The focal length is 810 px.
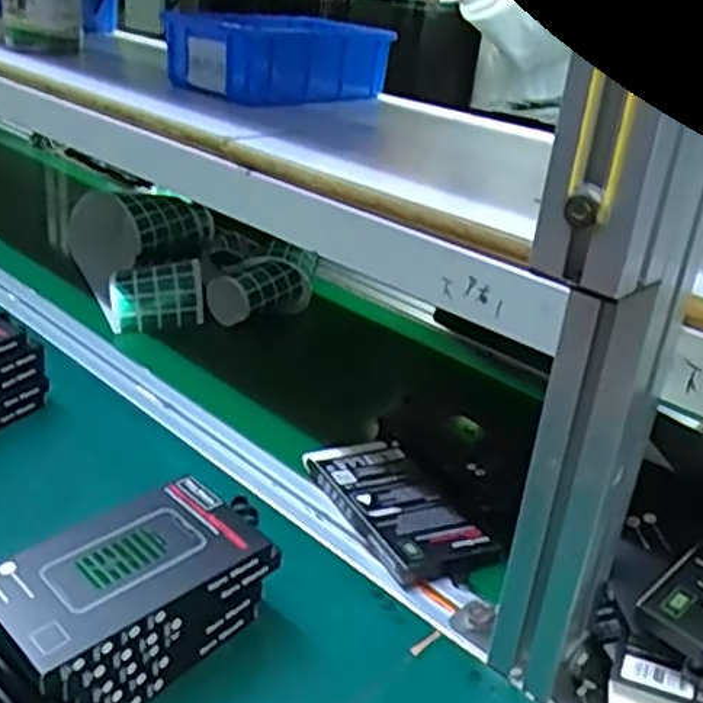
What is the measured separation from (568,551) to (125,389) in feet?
1.345

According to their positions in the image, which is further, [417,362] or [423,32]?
[423,32]

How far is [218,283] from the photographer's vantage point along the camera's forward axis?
808 millimetres

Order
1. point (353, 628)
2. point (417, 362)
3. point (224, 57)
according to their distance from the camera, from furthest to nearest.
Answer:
1. point (417, 362)
2. point (224, 57)
3. point (353, 628)

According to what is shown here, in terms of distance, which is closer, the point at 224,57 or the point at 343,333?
the point at 224,57

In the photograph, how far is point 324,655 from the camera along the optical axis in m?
0.461

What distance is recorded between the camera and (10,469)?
0.651 m

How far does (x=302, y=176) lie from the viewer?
20.36 inches

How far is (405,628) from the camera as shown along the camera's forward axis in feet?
1.587

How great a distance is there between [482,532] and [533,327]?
180mm

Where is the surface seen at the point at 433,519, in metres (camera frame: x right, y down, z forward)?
(0.056, 0.115, 0.556)

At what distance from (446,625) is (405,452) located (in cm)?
16.4

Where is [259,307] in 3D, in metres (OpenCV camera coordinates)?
(-0.094, -0.045, 0.825)

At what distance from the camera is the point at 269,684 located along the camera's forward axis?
1.446ft

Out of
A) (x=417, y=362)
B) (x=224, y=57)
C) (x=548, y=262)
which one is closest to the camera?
(x=548, y=262)

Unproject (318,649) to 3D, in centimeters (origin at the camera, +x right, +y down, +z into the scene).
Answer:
(-1.9, 17.1, 46.5)

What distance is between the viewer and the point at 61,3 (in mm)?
812

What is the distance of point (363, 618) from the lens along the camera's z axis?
0.489 meters

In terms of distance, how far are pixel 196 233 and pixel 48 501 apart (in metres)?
0.404

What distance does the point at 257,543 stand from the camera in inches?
17.23

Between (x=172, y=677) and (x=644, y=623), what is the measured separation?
248 millimetres

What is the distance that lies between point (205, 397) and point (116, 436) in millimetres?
125
